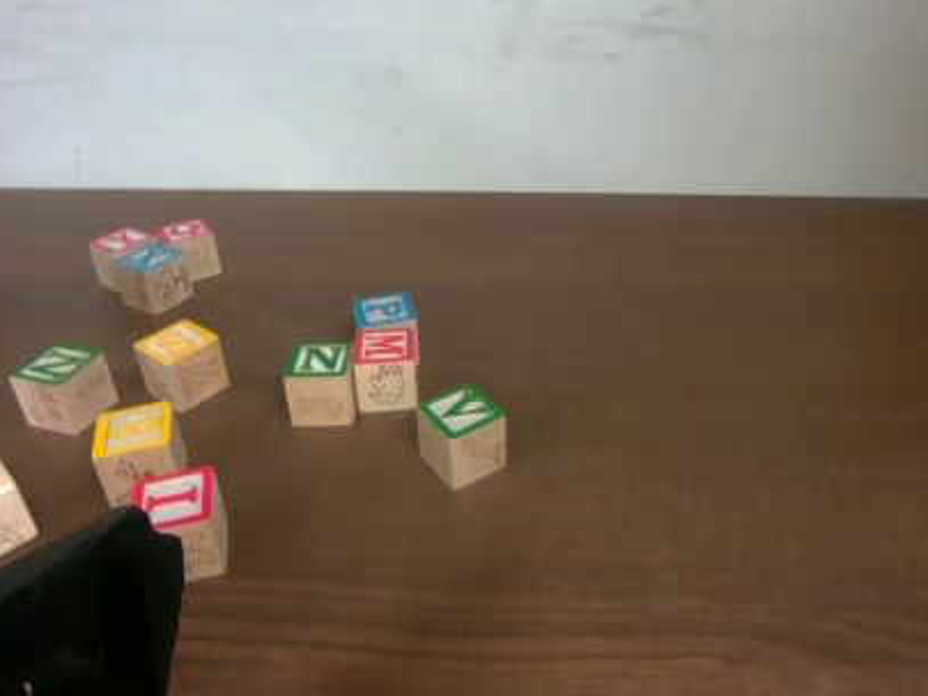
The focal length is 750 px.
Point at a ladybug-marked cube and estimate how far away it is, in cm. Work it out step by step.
Position in the image: (63, 384)
Edges: (50, 351), (81, 429)
Size in the image = sqrt((81 - 50)^2 + (429 - 351)^2) = 84 px
Actual size: about 4.1 cm
Depth = focal length * actual size / size in the image = 750 * 4.1 / 84 = 36.6 cm
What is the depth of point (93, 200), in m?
0.601
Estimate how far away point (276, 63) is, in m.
0.576
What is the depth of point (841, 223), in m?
0.593
